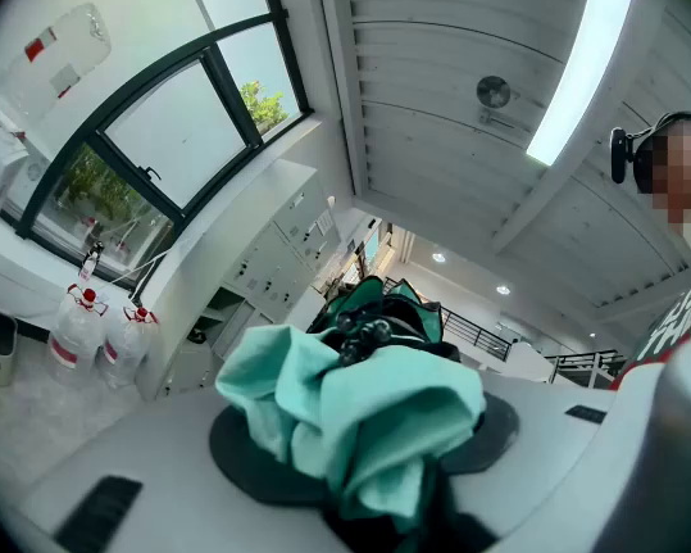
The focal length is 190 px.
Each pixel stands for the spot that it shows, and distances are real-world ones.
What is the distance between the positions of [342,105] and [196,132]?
130.4 centimetres

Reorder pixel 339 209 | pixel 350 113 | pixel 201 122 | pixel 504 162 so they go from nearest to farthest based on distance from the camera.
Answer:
pixel 201 122
pixel 504 162
pixel 350 113
pixel 339 209

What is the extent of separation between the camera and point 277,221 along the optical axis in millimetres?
1163

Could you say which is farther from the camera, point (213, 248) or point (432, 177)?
point (432, 177)

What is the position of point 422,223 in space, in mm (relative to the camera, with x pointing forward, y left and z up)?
(2363, -1001, 687)

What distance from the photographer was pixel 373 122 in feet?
5.581

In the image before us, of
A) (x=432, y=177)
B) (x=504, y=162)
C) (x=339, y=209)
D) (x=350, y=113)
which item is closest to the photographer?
(x=504, y=162)

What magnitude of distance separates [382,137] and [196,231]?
199.5 centimetres

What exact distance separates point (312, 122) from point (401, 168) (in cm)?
113.2

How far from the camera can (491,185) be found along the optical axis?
1495 mm

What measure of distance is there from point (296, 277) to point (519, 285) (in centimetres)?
263.8

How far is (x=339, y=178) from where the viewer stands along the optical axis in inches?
87.42

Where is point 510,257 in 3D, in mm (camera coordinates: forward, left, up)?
(1984, -2098, 230)

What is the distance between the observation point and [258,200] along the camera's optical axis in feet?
3.895

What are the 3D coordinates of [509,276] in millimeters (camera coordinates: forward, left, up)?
(1960, -2039, -18)

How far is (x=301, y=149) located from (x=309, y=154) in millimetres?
117

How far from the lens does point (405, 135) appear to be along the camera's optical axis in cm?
163.2

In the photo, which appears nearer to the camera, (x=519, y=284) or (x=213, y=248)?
(x=213, y=248)

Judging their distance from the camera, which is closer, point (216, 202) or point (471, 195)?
point (216, 202)

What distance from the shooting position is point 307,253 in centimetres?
161.8

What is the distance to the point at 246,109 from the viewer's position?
3.663 feet

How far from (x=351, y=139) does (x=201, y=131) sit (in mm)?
1447

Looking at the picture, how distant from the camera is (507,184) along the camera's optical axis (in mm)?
1365
